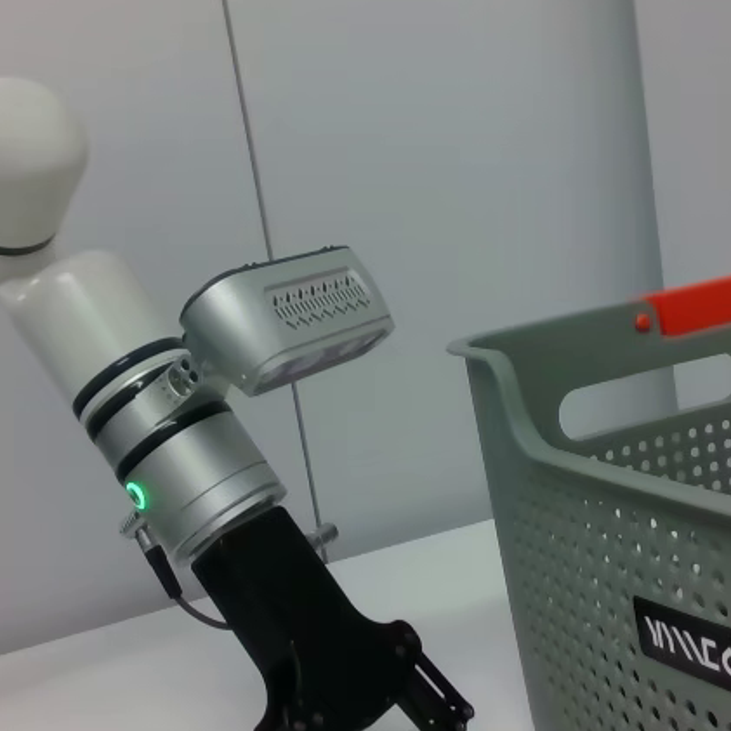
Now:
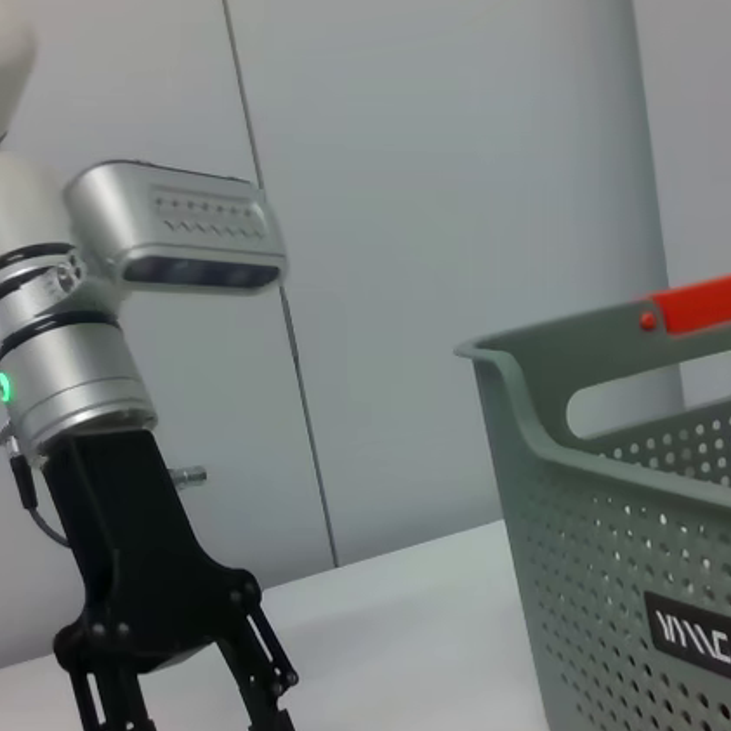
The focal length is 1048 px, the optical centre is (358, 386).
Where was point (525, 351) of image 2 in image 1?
[518, 351]
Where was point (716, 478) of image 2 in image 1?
[707, 482]
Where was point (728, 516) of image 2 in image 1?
[719, 522]
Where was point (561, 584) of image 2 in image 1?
[550, 586]
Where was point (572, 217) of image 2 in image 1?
[568, 216]
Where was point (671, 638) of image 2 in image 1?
[659, 643]
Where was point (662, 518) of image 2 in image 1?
[652, 522]
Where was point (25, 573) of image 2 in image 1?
[11, 565]
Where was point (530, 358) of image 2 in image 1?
[523, 358]
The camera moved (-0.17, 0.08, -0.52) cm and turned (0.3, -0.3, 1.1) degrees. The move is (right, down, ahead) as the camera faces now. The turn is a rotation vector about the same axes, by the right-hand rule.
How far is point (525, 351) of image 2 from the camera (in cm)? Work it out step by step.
Same point in image 1: (518, 351)
Lens distortion: small
Corrected for the turn = (518, 351) rotated by (-0.3, 0.3, -1.1) degrees = (523, 353)
Parallax in x = 523 - 525 = -2 px, too small to triangulate
Depth ≈ 51.7 cm
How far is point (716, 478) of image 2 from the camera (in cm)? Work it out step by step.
Same point in image 1: (707, 482)
Lens distortion: small
Corrected for the turn = (707, 482) rotated by (-0.3, 0.3, -1.1) degrees = (715, 481)
Parallax in y = 481 - 478 = 3 px, too small to triangulate
Depth ≈ 56.4 cm
